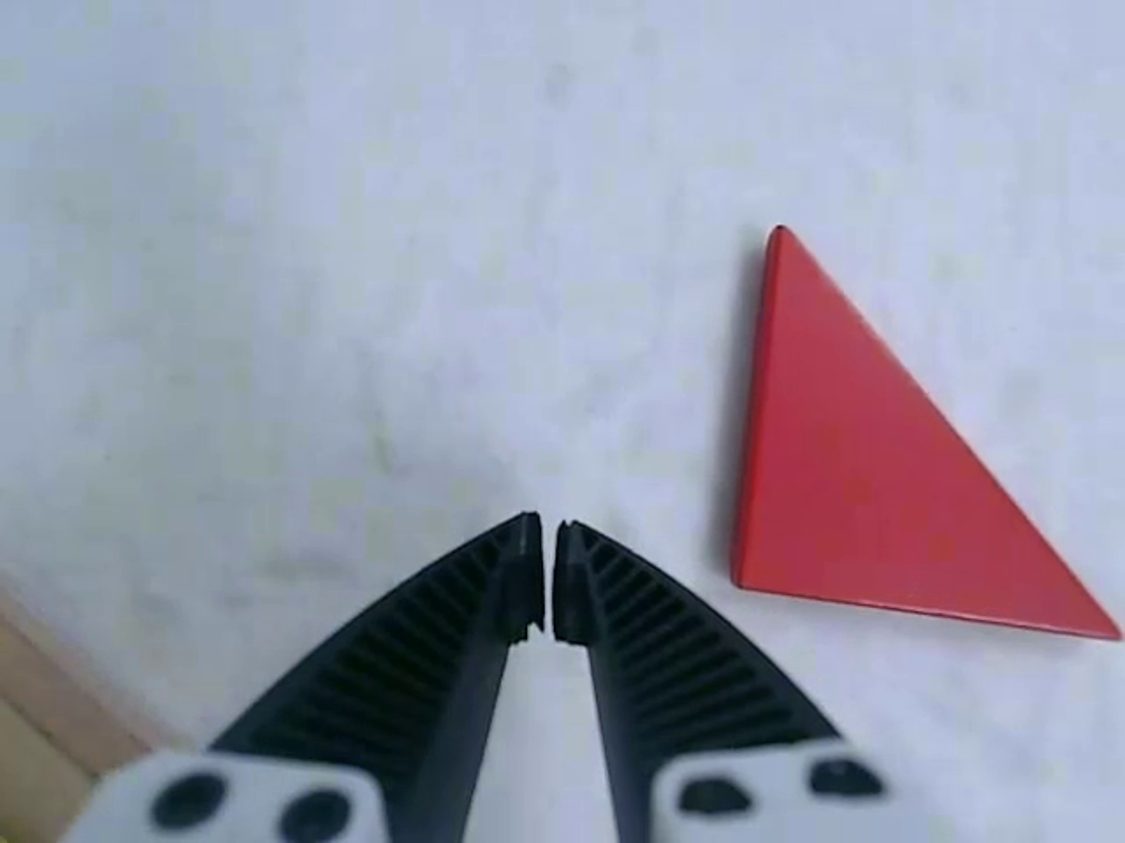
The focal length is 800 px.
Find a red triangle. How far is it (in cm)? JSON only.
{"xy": [870, 473], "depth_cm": 14.6}
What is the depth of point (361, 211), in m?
0.16
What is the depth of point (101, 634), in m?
0.15
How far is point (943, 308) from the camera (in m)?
0.15
